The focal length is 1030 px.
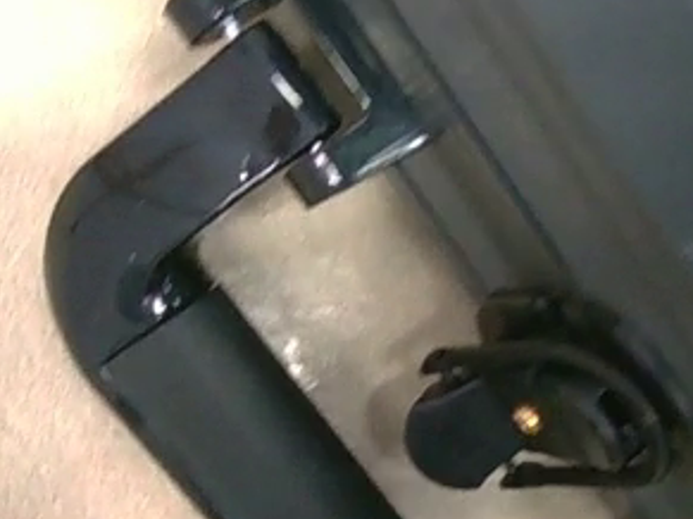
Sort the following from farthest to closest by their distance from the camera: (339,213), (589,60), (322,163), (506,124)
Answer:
(339,213) → (322,163) → (506,124) → (589,60)

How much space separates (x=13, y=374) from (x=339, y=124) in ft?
0.24

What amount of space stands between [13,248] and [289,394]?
52 millimetres

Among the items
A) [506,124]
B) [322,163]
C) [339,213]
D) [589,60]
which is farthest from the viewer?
[339,213]

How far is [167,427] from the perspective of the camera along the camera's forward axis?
0.17m

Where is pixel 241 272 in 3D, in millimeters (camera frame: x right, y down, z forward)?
(-17, 3, 185)

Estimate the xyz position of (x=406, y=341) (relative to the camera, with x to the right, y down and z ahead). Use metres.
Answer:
(0.011, 0.015, 0.188)

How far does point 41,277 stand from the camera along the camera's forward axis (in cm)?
18.0

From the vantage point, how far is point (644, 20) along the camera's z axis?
0.319ft

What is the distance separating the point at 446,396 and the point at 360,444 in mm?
29

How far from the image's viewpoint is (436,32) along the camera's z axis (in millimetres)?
123

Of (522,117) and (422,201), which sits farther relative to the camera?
(422,201)

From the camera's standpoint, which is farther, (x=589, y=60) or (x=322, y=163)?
(x=322, y=163)

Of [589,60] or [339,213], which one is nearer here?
[589,60]

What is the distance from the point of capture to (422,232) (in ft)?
0.62

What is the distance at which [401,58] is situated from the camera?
0.450 feet

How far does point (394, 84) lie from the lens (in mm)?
145

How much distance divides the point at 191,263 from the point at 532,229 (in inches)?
2.21

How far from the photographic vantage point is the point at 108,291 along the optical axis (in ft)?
0.53

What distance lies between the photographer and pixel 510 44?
108 millimetres

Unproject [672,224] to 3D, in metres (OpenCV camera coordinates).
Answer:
(0.033, -0.004, 0.102)

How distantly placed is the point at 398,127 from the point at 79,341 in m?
0.06
